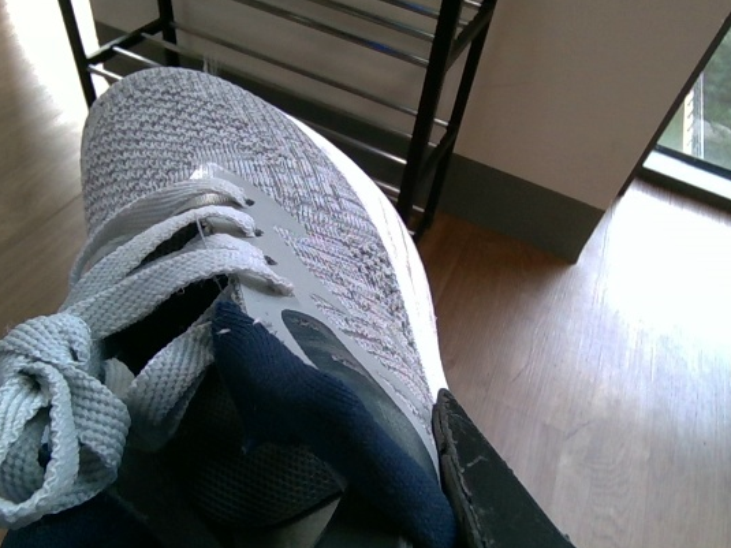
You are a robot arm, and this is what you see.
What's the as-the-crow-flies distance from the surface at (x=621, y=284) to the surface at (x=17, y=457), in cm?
92.3 cm.

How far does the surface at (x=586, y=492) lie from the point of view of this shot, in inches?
24.7 in.

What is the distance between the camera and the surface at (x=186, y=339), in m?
0.087 m.

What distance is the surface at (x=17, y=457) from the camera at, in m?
0.073 m.

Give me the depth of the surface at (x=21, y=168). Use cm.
92.0 cm.

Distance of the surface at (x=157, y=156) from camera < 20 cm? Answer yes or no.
Yes.

